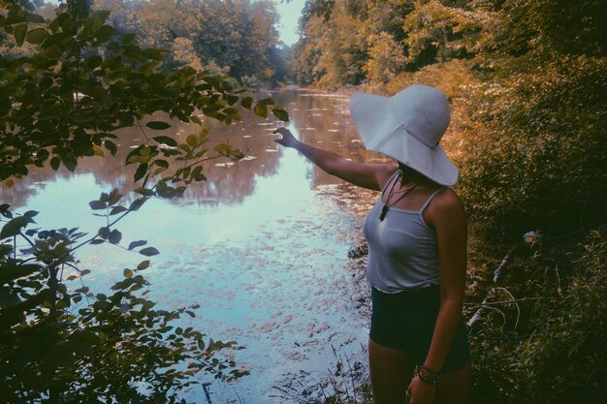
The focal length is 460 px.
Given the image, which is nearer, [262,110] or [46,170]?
[262,110]

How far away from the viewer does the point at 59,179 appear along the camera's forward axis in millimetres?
11102

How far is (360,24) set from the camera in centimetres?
3481

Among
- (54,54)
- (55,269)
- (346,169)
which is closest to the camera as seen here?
(54,54)

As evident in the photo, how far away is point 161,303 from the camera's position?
5438 mm

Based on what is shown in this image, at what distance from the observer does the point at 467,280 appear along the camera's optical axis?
5.40 metres

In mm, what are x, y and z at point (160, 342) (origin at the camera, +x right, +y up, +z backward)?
(-823, -809, -2625)

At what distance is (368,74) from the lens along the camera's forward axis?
31.7 metres

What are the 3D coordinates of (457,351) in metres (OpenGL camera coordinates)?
(0.56, -0.54, -1.66)

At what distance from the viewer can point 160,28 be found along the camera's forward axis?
2360 inches

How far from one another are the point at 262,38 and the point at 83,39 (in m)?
78.3

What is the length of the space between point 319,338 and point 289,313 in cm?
63

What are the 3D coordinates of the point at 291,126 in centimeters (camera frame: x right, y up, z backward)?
(-55, 345, -2083)

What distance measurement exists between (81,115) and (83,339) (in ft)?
2.46

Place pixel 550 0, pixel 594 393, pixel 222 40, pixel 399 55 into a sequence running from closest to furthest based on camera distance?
pixel 594 393 < pixel 550 0 < pixel 399 55 < pixel 222 40

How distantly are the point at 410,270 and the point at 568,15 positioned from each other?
528 cm

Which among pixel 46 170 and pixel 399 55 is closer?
pixel 46 170

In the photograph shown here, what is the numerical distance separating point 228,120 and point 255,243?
18.5 ft

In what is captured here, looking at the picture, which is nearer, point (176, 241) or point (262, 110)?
point (262, 110)

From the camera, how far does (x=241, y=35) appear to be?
230 feet

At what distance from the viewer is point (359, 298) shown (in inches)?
217

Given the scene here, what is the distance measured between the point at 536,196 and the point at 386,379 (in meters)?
4.83

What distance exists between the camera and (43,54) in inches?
51.9
